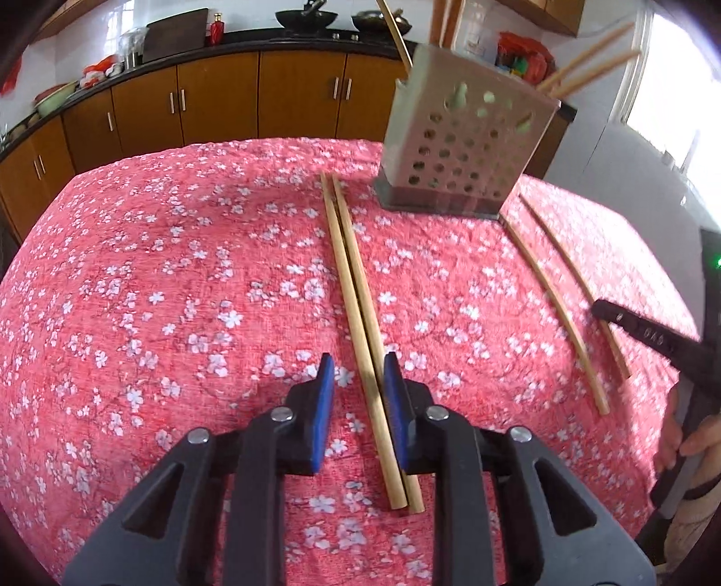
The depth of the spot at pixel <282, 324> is 15 cm.
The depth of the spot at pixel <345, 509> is 9 cm.
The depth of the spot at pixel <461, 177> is 21 cm.
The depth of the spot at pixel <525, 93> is 14 cm.
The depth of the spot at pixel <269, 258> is 18 cm.
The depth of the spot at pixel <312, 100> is 103 cm.
